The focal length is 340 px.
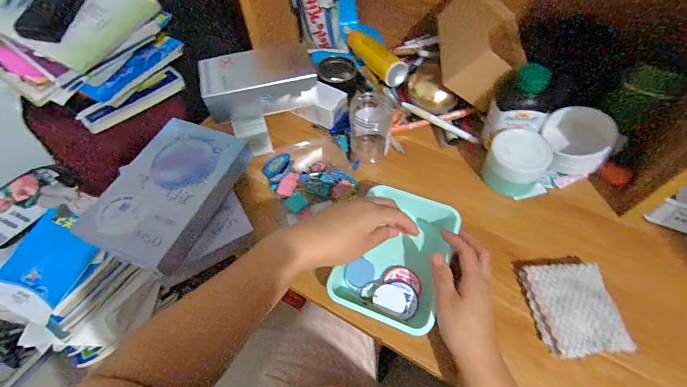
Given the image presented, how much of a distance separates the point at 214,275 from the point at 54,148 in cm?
55.6

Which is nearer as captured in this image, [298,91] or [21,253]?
[298,91]

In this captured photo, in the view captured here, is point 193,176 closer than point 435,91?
Yes

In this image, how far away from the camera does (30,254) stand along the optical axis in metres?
0.772

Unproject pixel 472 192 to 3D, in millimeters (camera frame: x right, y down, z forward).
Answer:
(205, -2, 540)

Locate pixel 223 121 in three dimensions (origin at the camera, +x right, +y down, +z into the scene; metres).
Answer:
(-0.191, -0.115, 0.541)

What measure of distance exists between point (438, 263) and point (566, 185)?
0.259m

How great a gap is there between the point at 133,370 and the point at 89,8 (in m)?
0.686

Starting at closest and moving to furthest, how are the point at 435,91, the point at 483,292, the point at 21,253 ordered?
the point at 483,292 < the point at 435,91 < the point at 21,253

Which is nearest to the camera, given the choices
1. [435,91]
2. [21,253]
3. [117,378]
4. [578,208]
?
[117,378]

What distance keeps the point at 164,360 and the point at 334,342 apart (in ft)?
1.004

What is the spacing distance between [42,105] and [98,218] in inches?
14.30

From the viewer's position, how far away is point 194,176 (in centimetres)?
45.4

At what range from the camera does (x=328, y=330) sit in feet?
1.877

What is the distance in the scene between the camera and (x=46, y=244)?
78.2cm

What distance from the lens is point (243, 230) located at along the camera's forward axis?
462 millimetres

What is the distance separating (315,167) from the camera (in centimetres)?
52.1

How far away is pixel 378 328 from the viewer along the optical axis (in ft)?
1.338

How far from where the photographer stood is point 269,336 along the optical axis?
1.783 ft

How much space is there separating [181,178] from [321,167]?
0.194 m

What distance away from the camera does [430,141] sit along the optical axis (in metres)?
0.569

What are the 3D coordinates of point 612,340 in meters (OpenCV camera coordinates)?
(0.298, 0.163, 0.376)

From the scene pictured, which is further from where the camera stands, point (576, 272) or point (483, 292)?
point (576, 272)
